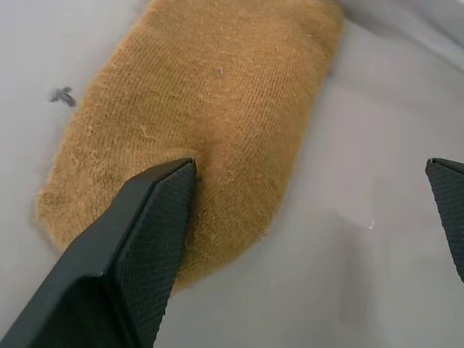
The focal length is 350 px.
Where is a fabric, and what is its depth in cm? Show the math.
Location: (212, 81)
Endpoints: (101, 71), (296, 152)
Apparent span = √((296 - 101)² + (152 - 71)²) = 211 px
Physical span ≈ 6.9 cm
Distance = focal length × physical span / apparent span = 350 × 6.9 / 211 = 11.4 cm
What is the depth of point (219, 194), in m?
0.095
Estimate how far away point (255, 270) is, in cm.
9.5
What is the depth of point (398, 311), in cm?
10.5
